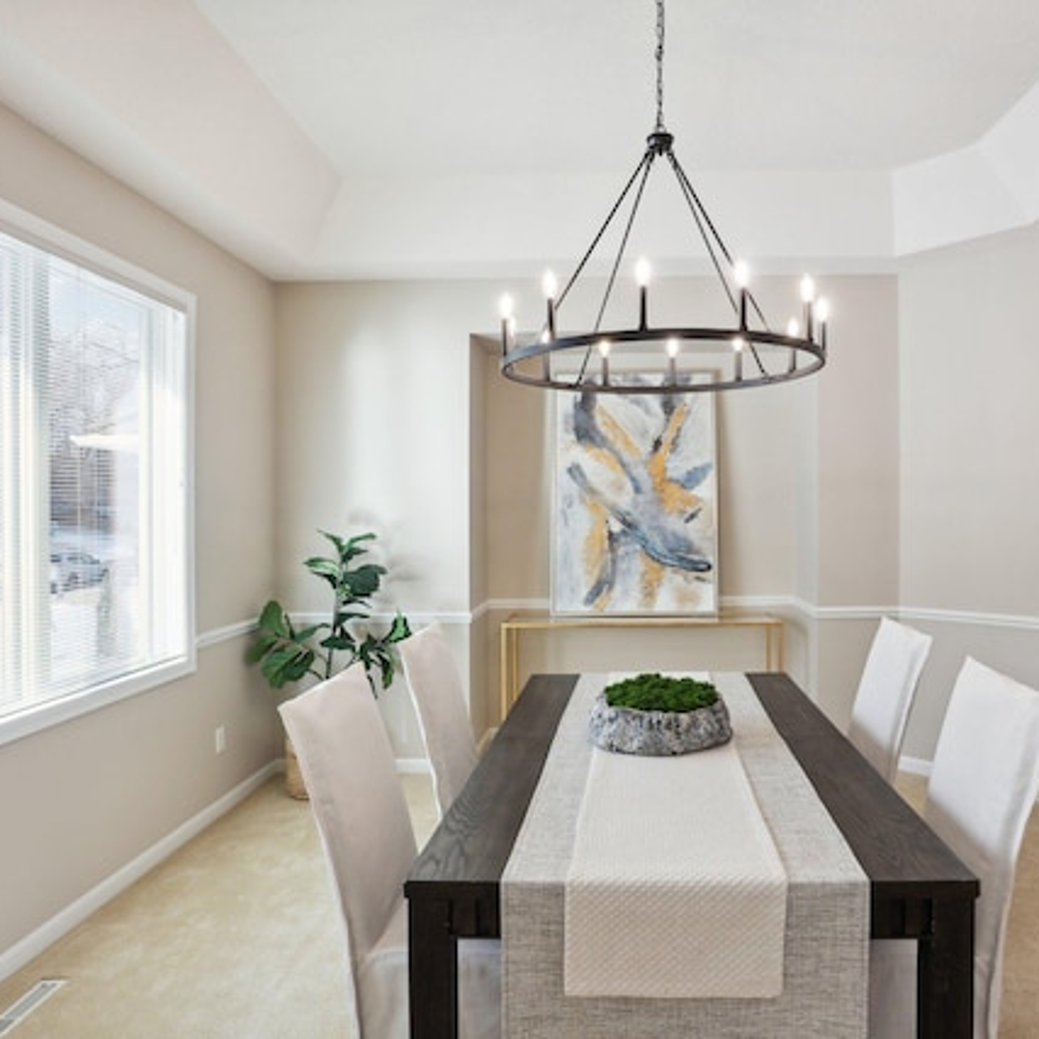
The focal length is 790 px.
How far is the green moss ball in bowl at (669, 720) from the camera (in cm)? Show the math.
Opposite edges: (590, 718), (730, 718)
Physical size ≈ 35.4 cm
Apparent size = 730 − 590 = 140 px
Distance from the camera = focal length × physical size ÷ apparent size = 790 × 35.4 ÷ 140 = 199.8 cm
